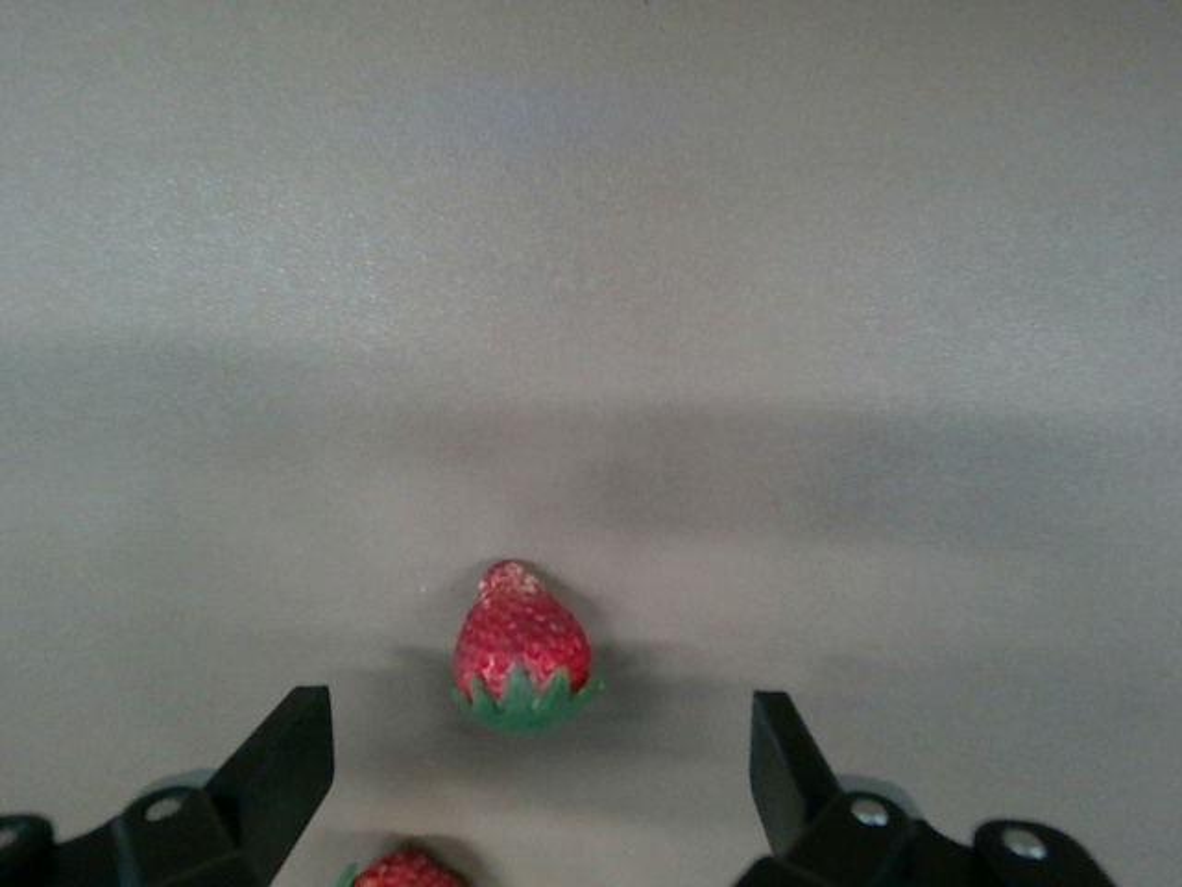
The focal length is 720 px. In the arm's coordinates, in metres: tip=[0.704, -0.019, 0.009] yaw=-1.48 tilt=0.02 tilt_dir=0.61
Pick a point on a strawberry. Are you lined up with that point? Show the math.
Strawberry: pixel (523, 651)
Going straight down, the gripper lands at: (548, 706)
Error right in the picture ≈ -0.004 m
Error up in the picture ≈ 0.018 m
Picture right, in the arm's axes = (cos(yaw), sin(yaw)) = (cos(-1.48), sin(-1.48)) = (0.091, -0.996)
Picture up, in the arm's axes = (-sin(yaw), cos(yaw)) = (0.996, 0.091)
Move = error right · picture right + error up · picture up = -0.004 · (0.091, -0.996) + 0.018 · (0.996, 0.091) = (0.018, 0.006) m
Goal = tip + move = (0.704, -0.019) + (0.018, 0.006) = (0.722, -0.013) m
Length of the move = √(0.018² + 0.006²) = 0.019 m
Lined up (within 0.02 m)? 0.019 < 0.02, so yes
